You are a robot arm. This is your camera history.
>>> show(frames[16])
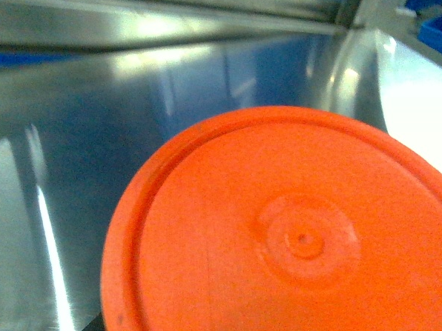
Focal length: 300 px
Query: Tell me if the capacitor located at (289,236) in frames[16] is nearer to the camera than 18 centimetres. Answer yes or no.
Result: yes
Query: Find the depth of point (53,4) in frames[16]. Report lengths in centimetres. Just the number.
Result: 29.6
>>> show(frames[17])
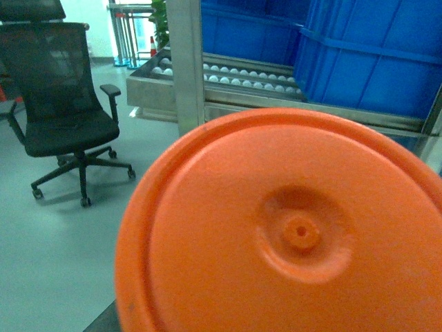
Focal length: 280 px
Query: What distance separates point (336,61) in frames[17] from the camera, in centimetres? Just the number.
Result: 69.1
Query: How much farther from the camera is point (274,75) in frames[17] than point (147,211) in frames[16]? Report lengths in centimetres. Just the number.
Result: 96.8
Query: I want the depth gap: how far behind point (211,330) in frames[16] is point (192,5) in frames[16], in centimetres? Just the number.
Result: 32.1
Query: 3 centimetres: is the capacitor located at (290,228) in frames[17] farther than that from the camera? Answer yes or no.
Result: yes
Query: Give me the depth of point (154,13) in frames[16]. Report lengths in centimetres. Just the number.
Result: 34.1
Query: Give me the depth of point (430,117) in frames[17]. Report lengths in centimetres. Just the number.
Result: 68.2
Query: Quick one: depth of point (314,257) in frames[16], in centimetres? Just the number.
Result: 7.1
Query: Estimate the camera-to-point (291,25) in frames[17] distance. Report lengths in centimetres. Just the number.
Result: 102.4
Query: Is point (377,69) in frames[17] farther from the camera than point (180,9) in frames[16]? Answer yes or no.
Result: yes
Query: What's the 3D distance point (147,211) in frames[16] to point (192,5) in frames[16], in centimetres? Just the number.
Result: 37.4
